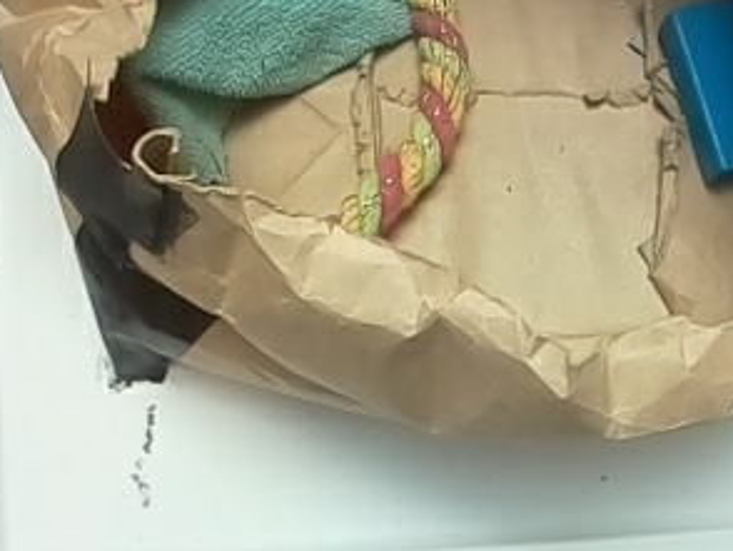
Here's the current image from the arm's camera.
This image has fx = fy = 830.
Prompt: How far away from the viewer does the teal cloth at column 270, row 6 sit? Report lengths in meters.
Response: 0.297 m

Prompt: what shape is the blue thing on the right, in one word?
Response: rectangular

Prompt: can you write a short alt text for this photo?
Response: a crumpled brown paper bag holding a teal cloth, a colourful twisted rope and a blue object.

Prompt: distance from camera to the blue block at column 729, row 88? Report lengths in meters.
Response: 0.295 m

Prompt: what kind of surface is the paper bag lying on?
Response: it's on a plain white surface with a few dark marks on it.

